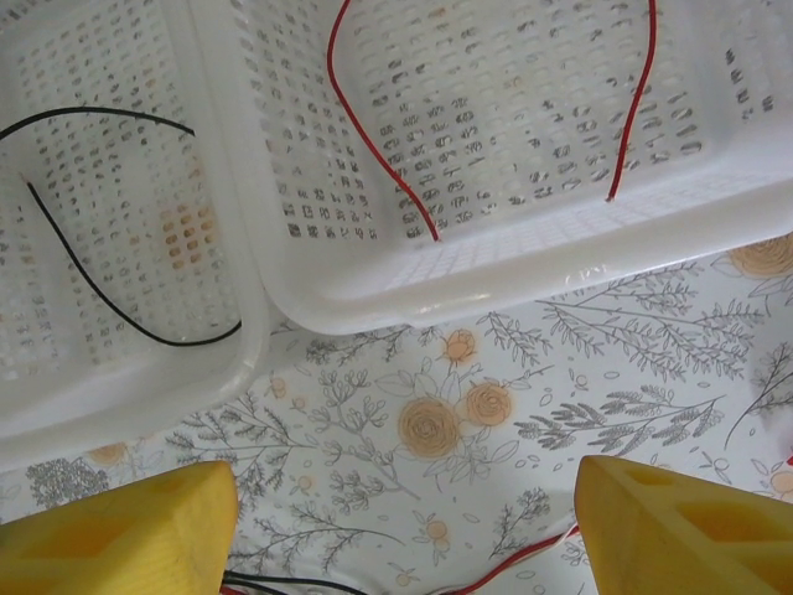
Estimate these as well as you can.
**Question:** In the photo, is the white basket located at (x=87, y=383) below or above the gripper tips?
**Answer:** The white basket located at (x=87, y=383) appears above the gripper tips in the photo.

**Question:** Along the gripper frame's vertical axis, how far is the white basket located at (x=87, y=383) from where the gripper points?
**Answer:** The gripper should go 14.6 centimeters down.

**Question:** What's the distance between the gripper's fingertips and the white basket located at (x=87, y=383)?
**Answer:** Around 37.1 centimeters, I'd say.

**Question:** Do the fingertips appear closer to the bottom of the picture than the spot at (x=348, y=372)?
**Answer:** Yes.

